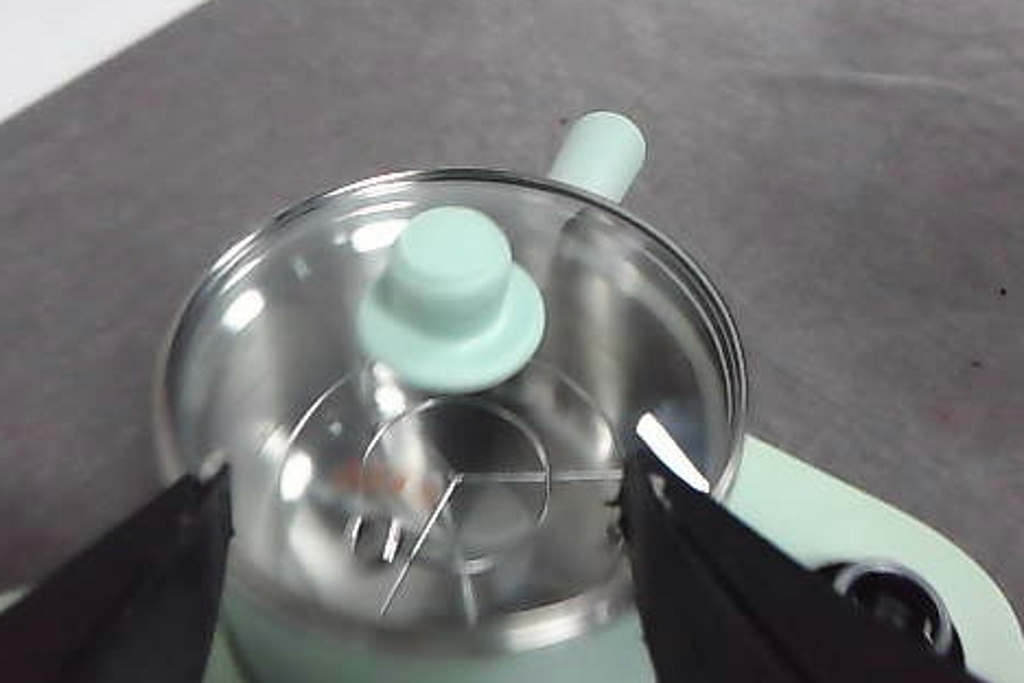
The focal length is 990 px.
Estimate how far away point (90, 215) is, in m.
0.543
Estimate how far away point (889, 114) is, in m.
0.581
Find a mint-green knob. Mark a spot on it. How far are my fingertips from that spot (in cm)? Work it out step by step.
Where the fingertips would meet: at (435, 487), depth ≈ 12.3 cm
Mint-green knob: at (451, 314), depth ≈ 24.7 cm
Forward = object depth - fingertip depth = 24.7 - 12.3 = 12.4 cm
Right of the fingertips ≈ 0.5 cm
Down from the fingertips ≈ -1.3 cm
Total distance = √(forward² + right² + down²) = √(12.4² + 0.5² + (-1.3)²) = 12.5 cm
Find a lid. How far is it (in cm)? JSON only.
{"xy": [419, 366], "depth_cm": 25.2}
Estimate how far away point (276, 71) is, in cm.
63.9
